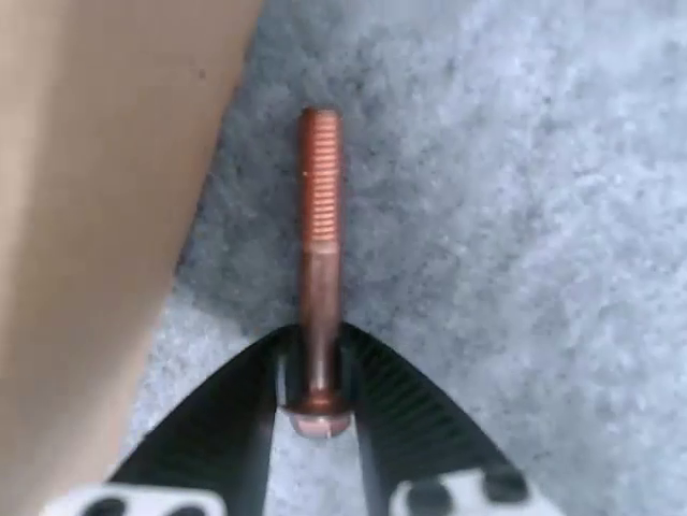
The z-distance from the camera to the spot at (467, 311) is 11.9 cm.
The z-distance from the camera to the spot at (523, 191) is 10.9 cm.
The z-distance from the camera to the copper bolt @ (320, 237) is 10.2 cm.
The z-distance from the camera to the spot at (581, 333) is 12.0 cm.
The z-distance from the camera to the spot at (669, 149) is 10.5 cm.
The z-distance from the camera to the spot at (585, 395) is 12.6 cm.
